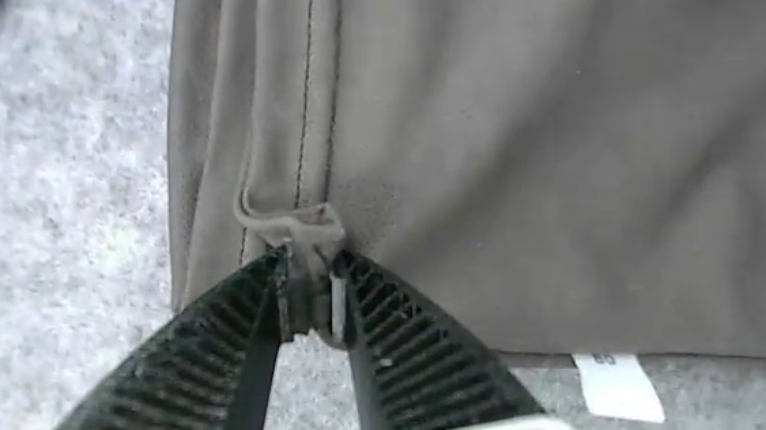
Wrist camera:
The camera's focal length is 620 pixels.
estimated width of the white tag @ 615,383: 2.0 centimetres.
